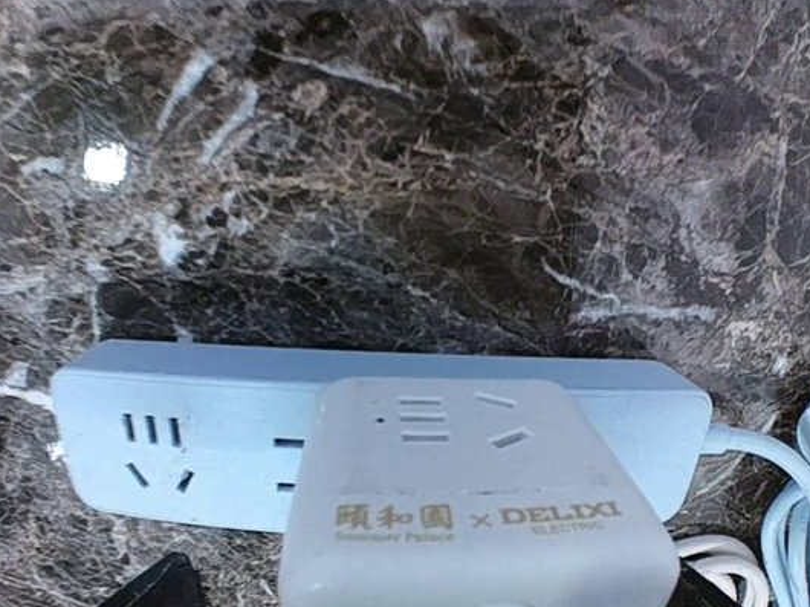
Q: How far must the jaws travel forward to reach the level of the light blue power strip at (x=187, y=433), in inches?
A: The light blue power strip at (x=187, y=433) is 1.2 in ahead.
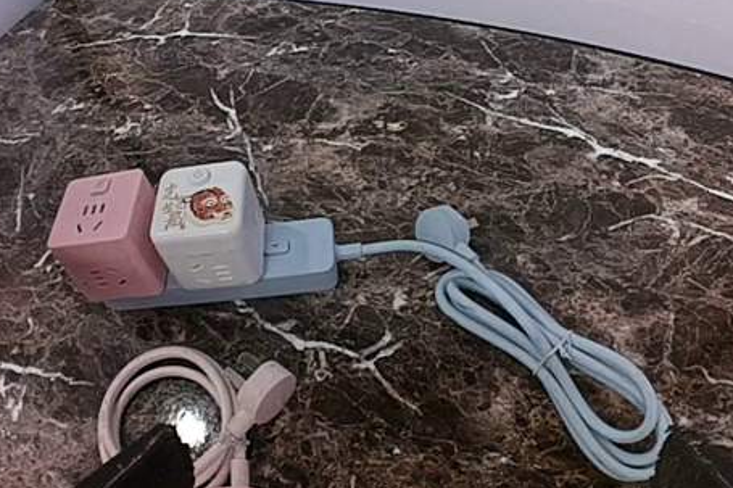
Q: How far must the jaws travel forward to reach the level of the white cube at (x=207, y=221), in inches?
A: The white cube at (x=207, y=221) is 7.5 in ahead.
